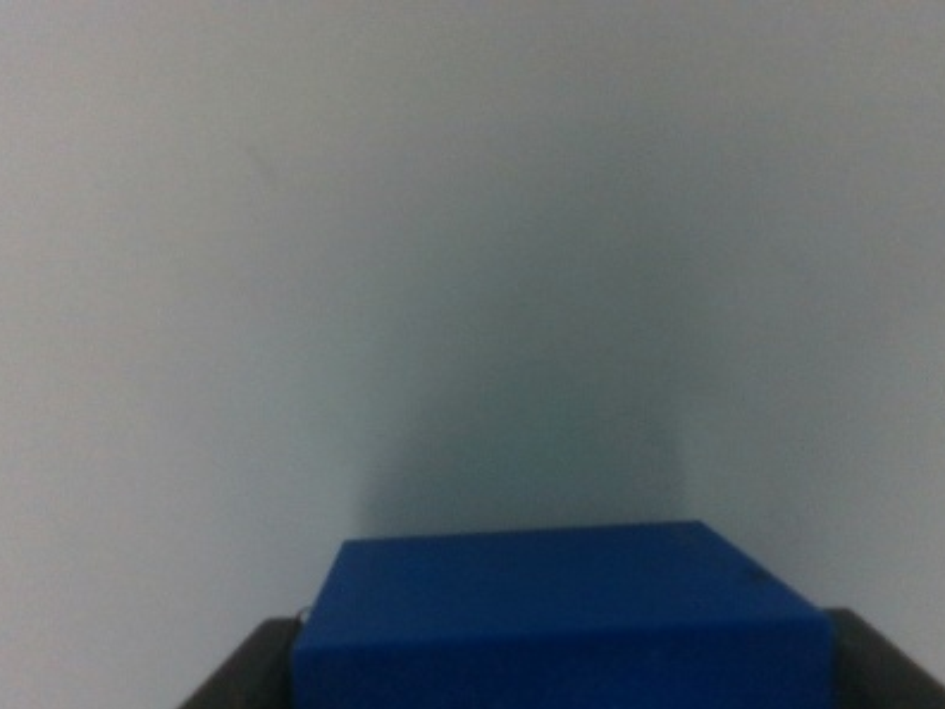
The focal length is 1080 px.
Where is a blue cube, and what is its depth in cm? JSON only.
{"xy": [561, 681], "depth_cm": 11.0}
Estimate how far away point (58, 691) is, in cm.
17.0
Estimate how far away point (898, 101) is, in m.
0.164
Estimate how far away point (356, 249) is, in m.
0.161
